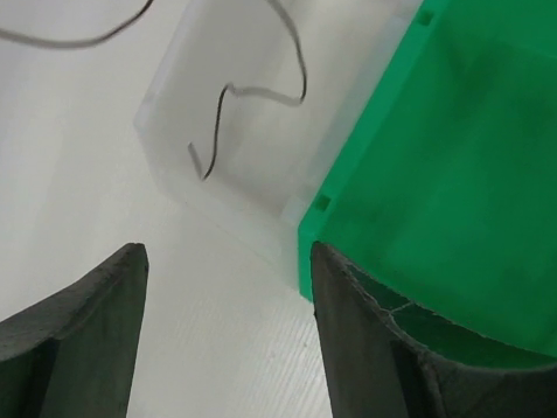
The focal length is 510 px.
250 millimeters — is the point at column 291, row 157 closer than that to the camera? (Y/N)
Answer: N
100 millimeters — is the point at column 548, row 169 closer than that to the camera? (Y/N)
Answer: N
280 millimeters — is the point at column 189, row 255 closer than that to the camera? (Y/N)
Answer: N
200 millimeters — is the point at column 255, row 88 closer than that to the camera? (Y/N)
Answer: N
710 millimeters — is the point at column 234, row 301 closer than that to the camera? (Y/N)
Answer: Y
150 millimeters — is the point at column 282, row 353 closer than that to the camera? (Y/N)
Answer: N
